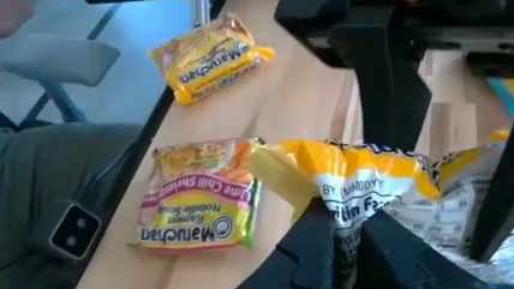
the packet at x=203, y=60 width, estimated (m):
0.121
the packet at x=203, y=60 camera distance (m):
0.486
